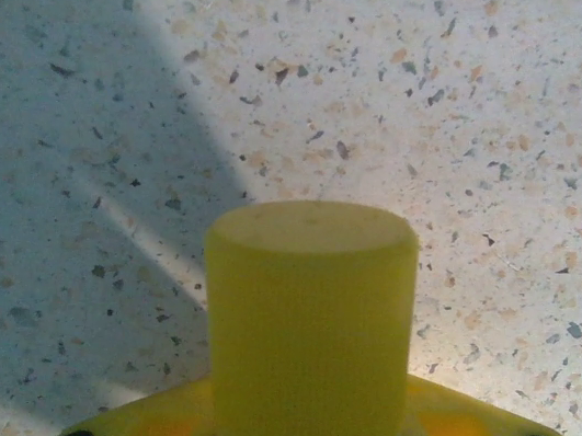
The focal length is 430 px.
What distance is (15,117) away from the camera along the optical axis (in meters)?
0.078

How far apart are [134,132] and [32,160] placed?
1.9 cm

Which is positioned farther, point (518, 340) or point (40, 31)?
point (518, 340)

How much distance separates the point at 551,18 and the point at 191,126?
3.05 inches

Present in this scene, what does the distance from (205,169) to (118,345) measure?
1.58 inches

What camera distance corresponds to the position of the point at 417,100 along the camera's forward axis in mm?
87

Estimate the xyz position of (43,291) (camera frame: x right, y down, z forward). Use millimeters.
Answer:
(-48, 14, 83)

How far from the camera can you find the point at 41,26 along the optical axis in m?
0.076

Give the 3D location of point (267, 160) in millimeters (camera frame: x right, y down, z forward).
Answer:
(-5, -11, 85)

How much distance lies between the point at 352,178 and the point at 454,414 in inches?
1.87

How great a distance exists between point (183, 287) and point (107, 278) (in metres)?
0.015

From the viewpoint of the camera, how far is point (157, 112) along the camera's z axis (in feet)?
0.266

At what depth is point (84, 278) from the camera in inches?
3.30

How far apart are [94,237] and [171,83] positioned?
3.3 centimetres

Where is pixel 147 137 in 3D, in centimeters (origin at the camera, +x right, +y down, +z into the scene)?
(-2.7, -1.5, 8.1)

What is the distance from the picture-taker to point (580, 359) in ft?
0.337

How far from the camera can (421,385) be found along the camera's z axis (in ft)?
0.259

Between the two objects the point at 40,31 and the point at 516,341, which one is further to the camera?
the point at 516,341

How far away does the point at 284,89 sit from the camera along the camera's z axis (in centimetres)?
8.3

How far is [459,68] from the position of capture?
0.087 meters
